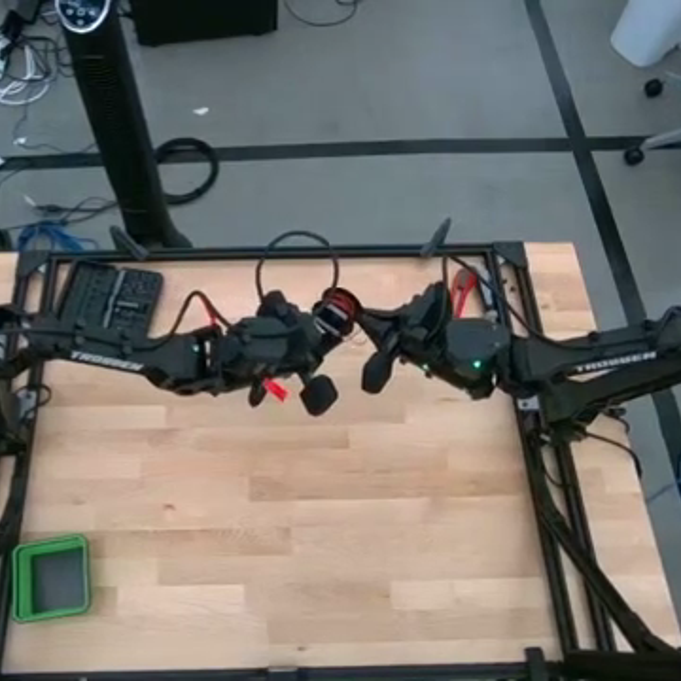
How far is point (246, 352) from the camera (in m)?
0.731
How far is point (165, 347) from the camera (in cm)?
76.9
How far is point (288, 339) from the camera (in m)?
0.812
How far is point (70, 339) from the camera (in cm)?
70.2
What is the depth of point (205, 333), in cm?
80.0
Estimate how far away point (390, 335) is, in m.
0.845
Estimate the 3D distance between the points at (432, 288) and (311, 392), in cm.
23.3
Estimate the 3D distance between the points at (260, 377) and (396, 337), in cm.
20.1
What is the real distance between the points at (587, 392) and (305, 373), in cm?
41.7
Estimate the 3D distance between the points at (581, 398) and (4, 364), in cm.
78.9
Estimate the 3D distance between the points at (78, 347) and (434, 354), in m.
0.455
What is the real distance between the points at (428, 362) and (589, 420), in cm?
29.1
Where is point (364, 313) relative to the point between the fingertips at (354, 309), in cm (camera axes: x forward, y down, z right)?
-1.5, 0.6, 1.2
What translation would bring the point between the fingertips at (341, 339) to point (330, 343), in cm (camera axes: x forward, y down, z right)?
-2.4, 0.6, -2.0
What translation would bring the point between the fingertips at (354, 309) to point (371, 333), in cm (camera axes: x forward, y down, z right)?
-1.4, 3.7, 2.3
